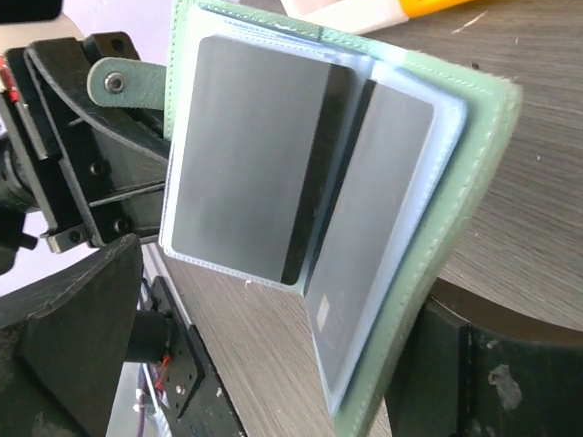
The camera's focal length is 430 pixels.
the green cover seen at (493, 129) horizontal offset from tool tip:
4.3 cm right
